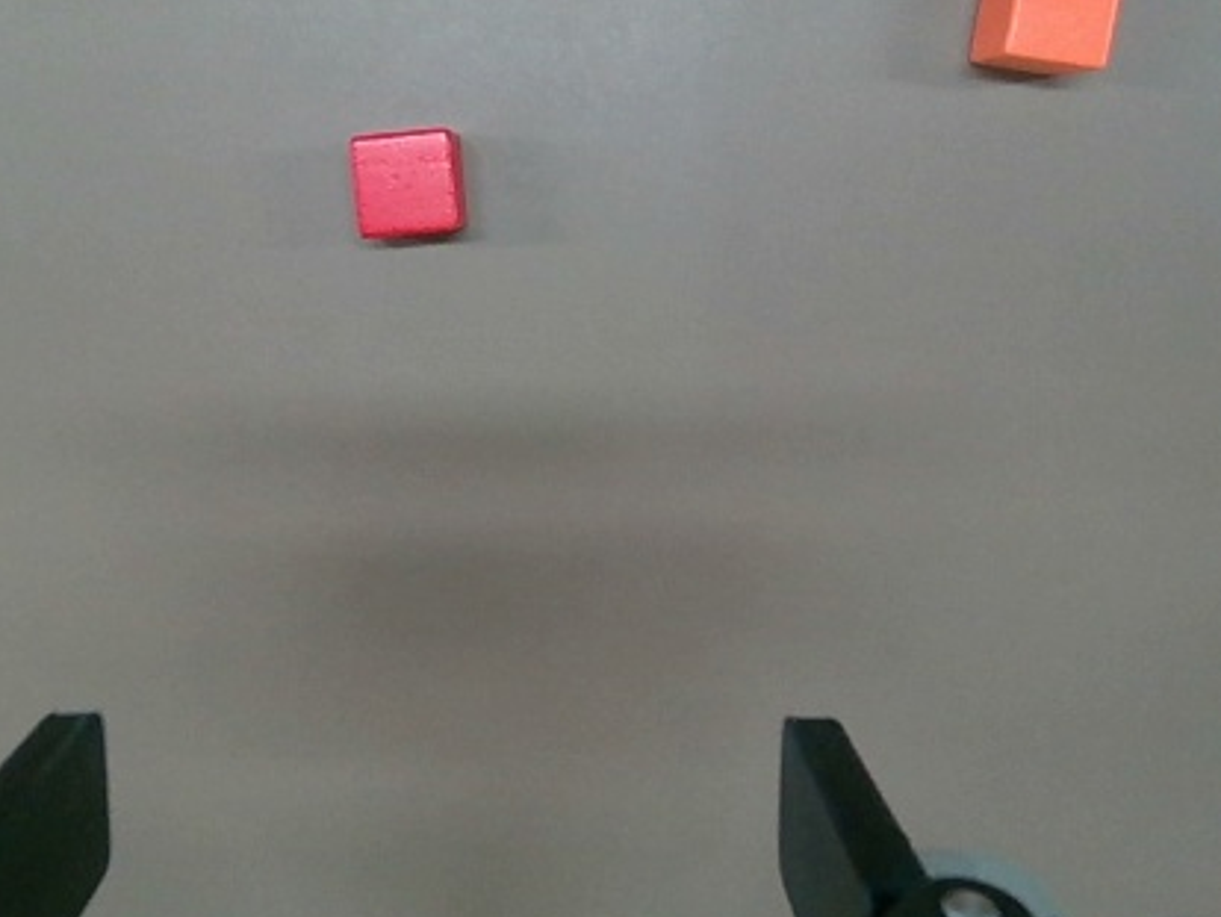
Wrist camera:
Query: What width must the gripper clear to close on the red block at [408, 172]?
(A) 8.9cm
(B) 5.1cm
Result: B
